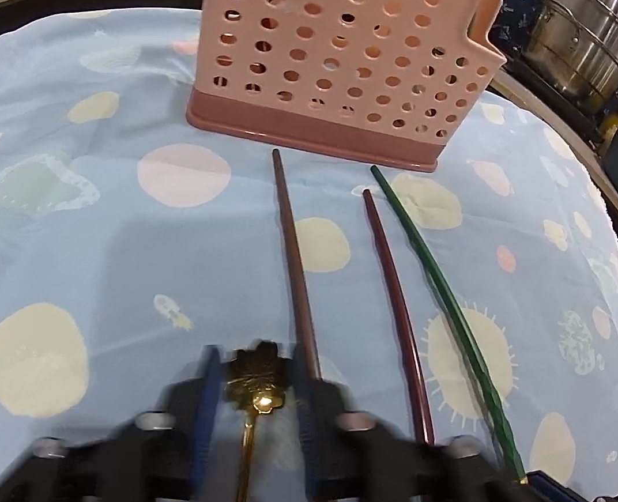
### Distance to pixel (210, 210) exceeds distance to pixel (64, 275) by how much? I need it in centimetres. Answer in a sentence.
From the camera, pixel (210, 210) is more distant than pixel (64, 275) by 4.5 cm.

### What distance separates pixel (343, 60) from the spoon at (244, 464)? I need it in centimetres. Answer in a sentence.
The real-world distance between pixel (343, 60) and the spoon at (244, 464) is approximately 19.5 cm.

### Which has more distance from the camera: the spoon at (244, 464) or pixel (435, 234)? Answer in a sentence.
Looking at pixel (435, 234) and the spoon at (244, 464), the one further back is pixel (435, 234).

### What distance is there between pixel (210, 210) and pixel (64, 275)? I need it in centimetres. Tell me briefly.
Straight-line distance, pixel (210, 210) to pixel (64, 275): 7.5 cm.

